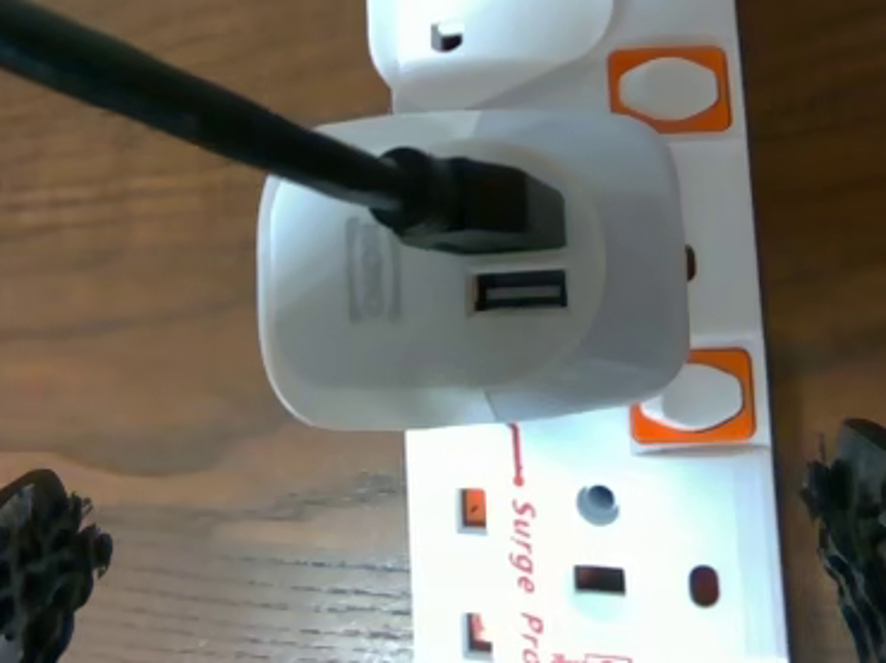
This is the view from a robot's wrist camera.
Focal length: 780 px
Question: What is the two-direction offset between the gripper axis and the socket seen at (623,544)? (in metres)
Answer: right 0.036 / down 0.036

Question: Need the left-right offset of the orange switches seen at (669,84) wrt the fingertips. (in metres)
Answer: right 0.045

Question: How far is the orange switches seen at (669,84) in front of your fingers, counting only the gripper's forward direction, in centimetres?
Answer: 6.8

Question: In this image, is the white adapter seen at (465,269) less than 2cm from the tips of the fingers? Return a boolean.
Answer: false

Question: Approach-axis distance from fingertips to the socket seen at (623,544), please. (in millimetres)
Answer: 30

